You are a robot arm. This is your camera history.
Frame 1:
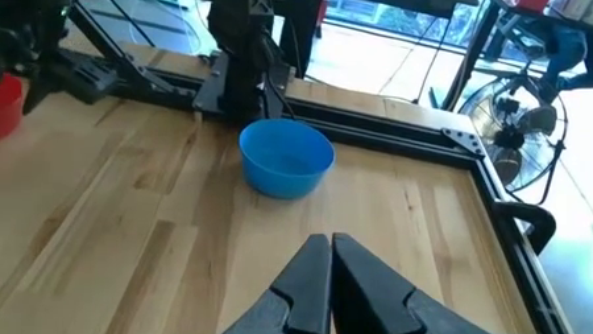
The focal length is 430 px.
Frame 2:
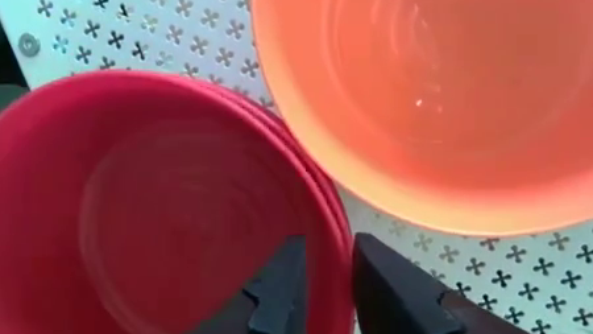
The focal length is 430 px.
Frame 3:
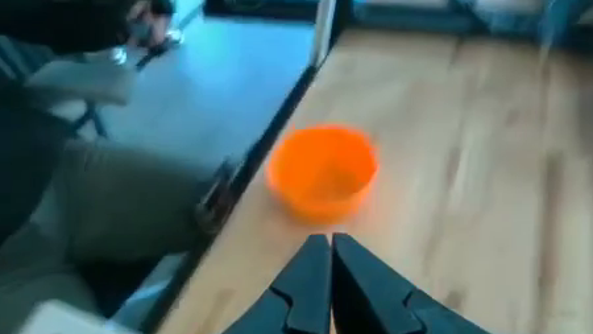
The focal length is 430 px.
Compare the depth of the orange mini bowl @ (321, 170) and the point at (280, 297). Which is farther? orange mini bowl @ (321, 170)
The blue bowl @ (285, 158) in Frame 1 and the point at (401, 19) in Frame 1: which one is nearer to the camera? blue bowl @ (285, 158) in Frame 1
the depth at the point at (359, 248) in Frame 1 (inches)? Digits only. 3.7
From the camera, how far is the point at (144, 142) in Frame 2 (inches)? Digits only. 5.8
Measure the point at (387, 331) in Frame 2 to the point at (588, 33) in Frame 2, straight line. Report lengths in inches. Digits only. 4.8
